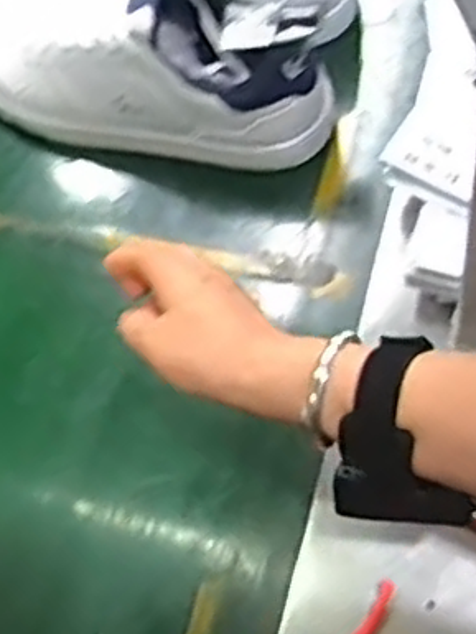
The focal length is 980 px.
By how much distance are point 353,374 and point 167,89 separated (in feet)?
1.04

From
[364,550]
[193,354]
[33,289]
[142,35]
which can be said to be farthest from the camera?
[33,289]

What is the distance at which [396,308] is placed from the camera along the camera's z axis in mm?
670

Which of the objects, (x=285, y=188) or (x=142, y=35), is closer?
(x=142, y=35)

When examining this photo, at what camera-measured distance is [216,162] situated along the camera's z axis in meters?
0.74

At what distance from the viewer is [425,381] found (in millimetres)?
421

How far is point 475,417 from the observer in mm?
401

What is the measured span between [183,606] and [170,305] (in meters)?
0.23

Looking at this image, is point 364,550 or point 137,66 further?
point 137,66

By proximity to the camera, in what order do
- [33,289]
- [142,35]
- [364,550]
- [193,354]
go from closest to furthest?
[193,354], [364,550], [142,35], [33,289]

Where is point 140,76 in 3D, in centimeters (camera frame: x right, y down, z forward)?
(-6.6, -16.6, 68.3)

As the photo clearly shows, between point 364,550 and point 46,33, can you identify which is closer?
point 364,550

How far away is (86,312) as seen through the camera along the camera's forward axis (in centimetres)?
70.7

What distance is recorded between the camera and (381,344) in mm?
455

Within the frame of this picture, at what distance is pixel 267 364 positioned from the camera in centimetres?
46.3

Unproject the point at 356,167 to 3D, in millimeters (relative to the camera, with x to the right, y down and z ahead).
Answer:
(93, -117, 765)

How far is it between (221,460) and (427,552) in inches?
6.55

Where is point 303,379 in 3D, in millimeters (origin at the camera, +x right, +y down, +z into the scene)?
(31, 29, 455)

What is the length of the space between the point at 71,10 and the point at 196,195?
160 mm

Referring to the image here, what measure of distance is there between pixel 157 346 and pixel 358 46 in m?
0.41

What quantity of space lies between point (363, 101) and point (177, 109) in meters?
0.17

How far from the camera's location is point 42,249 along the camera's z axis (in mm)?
725

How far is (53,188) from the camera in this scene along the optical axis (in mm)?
774
